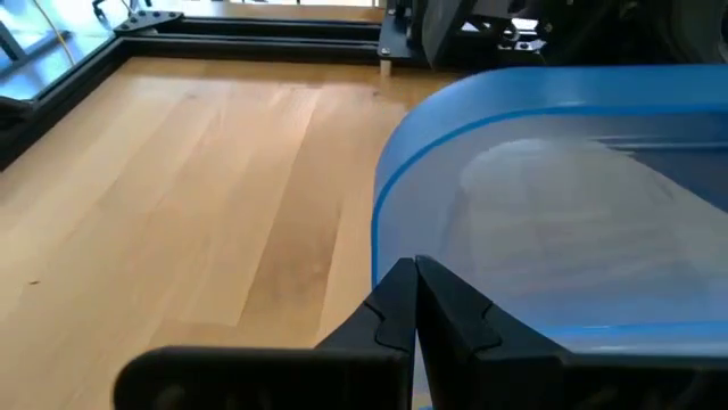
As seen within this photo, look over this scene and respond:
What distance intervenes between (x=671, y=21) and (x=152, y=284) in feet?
0.923

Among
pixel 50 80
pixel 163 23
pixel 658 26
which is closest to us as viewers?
pixel 658 26

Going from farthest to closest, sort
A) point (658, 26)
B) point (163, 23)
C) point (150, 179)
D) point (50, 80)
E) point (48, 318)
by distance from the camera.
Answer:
1. point (163, 23)
2. point (50, 80)
3. point (150, 179)
4. point (48, 318)
5. point (658, 26)

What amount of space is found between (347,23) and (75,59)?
0.290 metres

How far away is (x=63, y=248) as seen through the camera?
0.815 feet

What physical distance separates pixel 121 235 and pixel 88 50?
10.51 inches

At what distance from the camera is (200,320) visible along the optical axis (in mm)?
215

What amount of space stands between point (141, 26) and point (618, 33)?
0.470 metres

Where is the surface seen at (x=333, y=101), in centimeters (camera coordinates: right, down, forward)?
(-3.3, -10.5, 36.2)

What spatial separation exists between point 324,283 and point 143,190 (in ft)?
0.548

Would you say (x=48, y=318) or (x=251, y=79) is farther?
(x=251, y=79)

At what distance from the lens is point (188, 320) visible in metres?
0.215

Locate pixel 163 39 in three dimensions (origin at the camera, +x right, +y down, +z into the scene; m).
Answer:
(-0.227, -0.188, 0.406)

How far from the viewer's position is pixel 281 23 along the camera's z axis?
42.0 cm

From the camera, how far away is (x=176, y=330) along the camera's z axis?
211 mm

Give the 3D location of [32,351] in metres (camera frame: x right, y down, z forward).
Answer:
(-0.187, 0.080, 0.203)

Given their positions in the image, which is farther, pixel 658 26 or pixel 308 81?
pixel 308 81

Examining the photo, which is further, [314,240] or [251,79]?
[251,79]

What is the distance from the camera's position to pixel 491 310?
2.76 inches

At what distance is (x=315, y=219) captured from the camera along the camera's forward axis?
26.5 cm

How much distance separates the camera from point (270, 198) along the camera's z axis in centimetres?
27.8

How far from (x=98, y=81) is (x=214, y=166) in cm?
20.2

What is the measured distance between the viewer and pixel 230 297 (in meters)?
0.225
